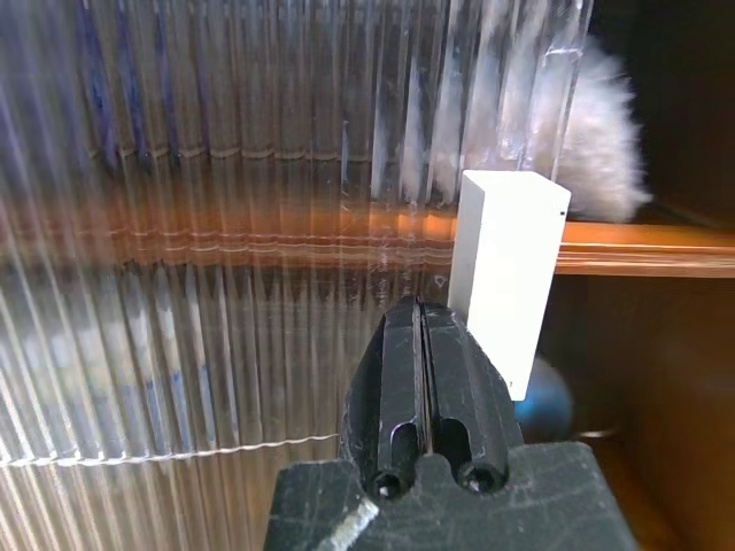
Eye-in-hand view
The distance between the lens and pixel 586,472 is 60 millimeters.
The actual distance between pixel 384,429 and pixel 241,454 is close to 125 millimeters.
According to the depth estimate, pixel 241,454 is 174 millimeters from the camera.
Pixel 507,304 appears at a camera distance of 101 millimeters.
